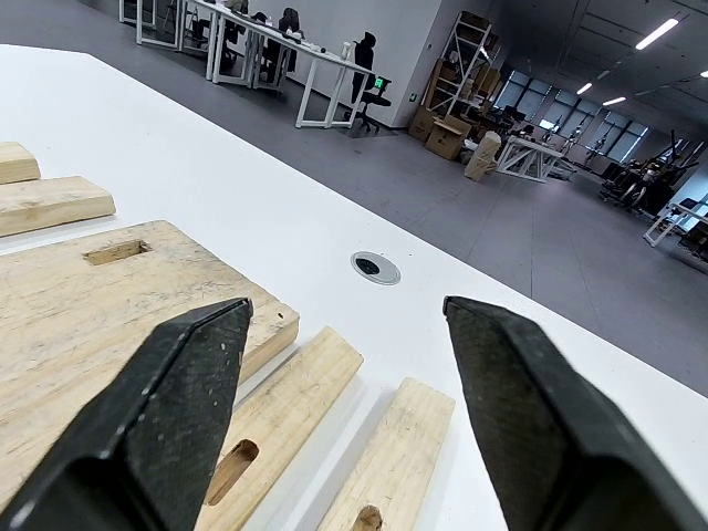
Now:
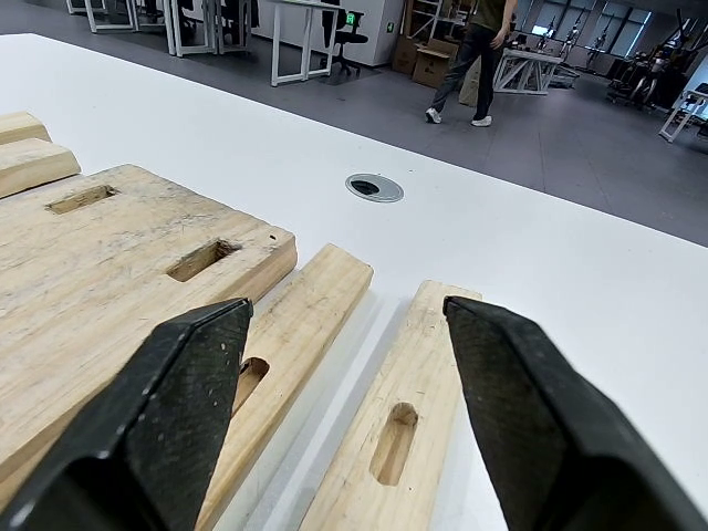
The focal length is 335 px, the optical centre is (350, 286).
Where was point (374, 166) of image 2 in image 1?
[378, 245]
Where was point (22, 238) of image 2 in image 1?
[59, 286]
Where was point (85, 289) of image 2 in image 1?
[110, 350]
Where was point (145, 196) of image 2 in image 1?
[174, 257]
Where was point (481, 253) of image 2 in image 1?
hidden
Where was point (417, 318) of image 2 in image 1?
[396, 417]
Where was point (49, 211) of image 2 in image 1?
[86, 261]
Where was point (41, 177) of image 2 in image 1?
[78, 214]
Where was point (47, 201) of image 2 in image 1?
[85, 250]
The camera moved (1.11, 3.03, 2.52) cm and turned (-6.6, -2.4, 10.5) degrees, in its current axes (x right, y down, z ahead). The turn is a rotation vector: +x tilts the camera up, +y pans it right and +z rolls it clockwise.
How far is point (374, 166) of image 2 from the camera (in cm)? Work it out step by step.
Match in image 1: (378, 245)
Lens distortion: small
With the camera's turn undone = (378, 245) rotated by (6.6, 2.4, -10.5) degrees = (381, 199)
Disparity in y = 199 - 166 = 33 px
Pixels from centre = 199 - 286 = -87 px
Depth = (focal length * move down - pixels from centre * move ahead) / disparity = (335 * 3.03 - (-87) * 2.52) / 33 = (1015.05 - (-219.24)) / 33 = 1234.29 / 33 = 37.4 cm
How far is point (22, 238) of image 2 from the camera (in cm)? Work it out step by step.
Match in image 1: (59, 286)
Lens distortion: small
With the camera's turn undone = (59, 286) rotated by (6.6, 2.4, -10.5) degrees = (85, 298)
Disparity in x = 85 - 22 = 63 px
Pixels from centre = 85 - 350 = -265 px
Depth = (focal length * move right - pixels from centre * move ahead) / disparity = (335 * 1.11 - (-265) * 2.52) / 63 = (371.85 - (-667.8)) / 63 = 1039.65 / 63 = 16.5 cm
